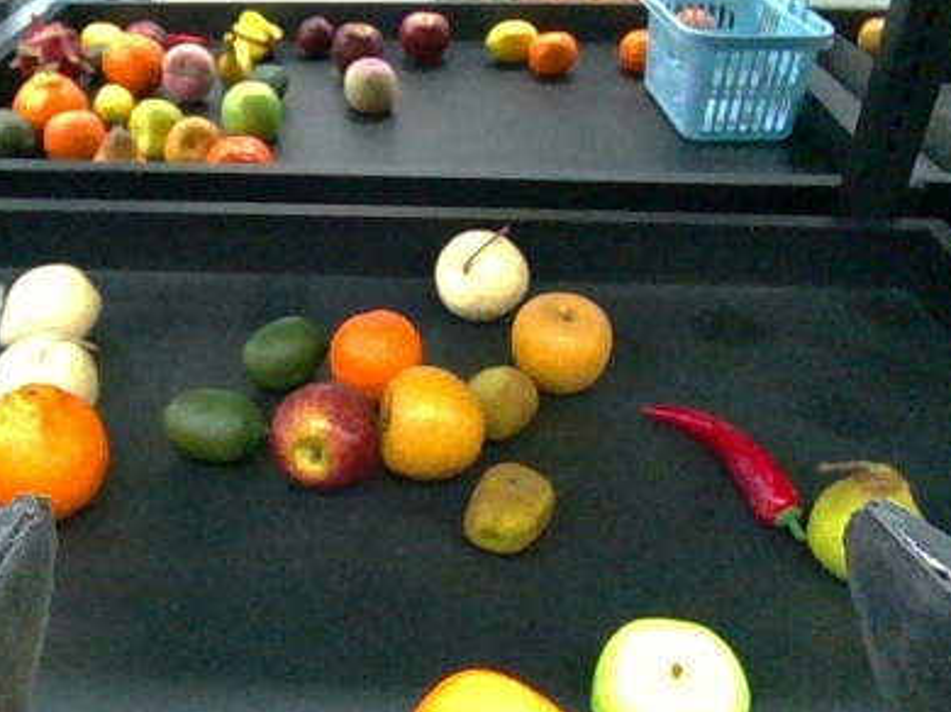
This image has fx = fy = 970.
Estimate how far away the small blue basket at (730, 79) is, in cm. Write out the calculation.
Actual size ≈ 26.5 cm
Edge pixels: (648, 41), (833, 35)
Size in the image = √((833 - 648)² + (41 - 35)²) = 185 px
Depth = focal length × actual size / size in the image = 970 × 26.5 / 185 = 138.9 cm
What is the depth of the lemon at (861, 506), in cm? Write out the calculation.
Actual size ≈ 7.6 cm
Edge pixels: (809, 550), (899, 475)
Size in the image = √((899 - 809)² + (550 - 475)²) = 117 px
Depth = focal length × actual size / size in the image = 970 × 7.6 / 117 = 63.0 cm
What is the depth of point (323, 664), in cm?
59.6
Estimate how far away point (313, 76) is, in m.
1.68
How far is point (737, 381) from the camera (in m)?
0.85
